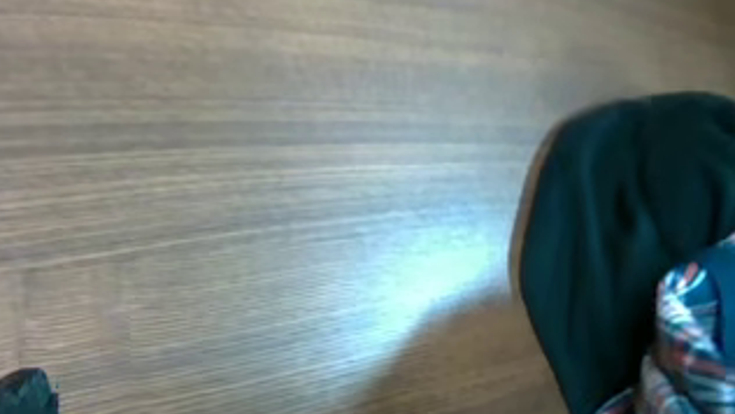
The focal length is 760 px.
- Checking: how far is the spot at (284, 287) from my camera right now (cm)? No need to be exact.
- about 38 cm
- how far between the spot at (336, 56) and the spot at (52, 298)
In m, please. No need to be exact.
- about 0.20 m
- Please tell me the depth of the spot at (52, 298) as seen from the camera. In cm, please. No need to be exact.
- about 32 cm
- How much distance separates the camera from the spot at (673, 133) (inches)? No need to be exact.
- about 21 in
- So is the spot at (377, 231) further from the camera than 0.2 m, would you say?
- yes
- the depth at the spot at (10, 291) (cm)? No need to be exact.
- about 32 cm
